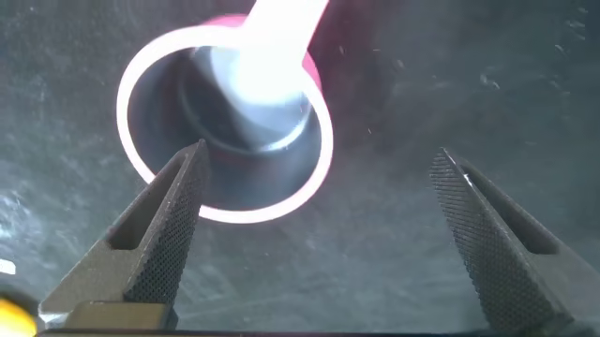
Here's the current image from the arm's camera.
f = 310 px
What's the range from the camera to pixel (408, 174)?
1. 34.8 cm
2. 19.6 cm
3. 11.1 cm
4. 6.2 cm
2
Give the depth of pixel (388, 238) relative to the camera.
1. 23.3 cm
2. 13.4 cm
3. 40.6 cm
1
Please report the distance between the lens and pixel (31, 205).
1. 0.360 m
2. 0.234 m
2
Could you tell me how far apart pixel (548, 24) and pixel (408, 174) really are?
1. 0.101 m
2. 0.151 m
1
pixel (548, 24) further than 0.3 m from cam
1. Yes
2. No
2
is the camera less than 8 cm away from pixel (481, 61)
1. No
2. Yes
1
